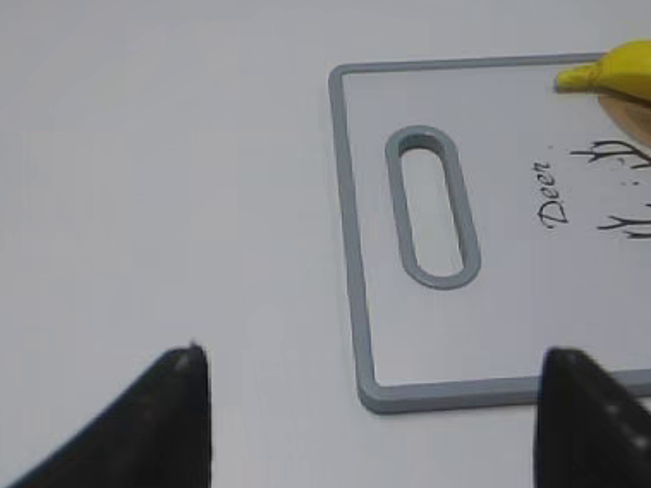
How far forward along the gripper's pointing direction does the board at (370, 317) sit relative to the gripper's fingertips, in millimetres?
250 millimetres.
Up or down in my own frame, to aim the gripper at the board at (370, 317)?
Down.
